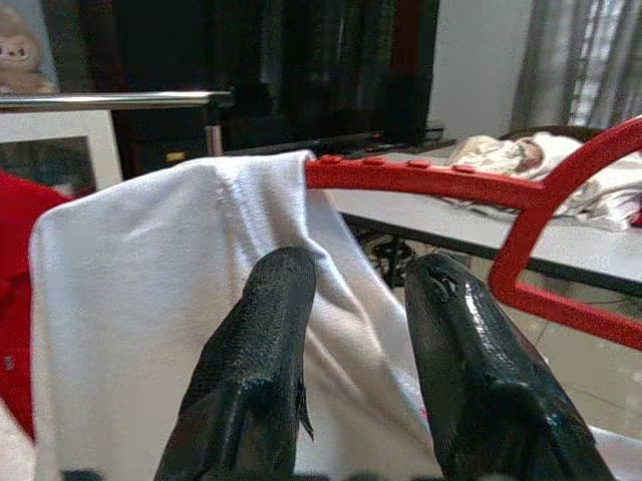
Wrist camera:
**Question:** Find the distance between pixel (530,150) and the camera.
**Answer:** 75.9cm

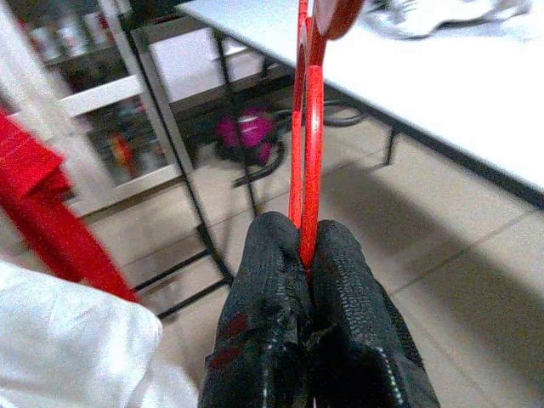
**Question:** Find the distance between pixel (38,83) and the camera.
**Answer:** 102.9cm

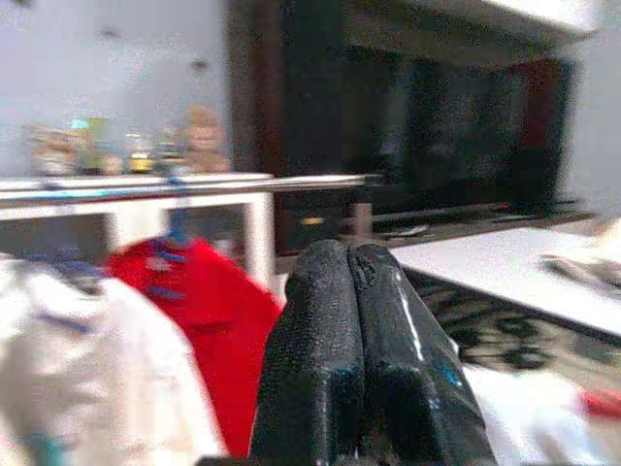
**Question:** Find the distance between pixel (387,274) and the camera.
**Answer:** 7.6cm

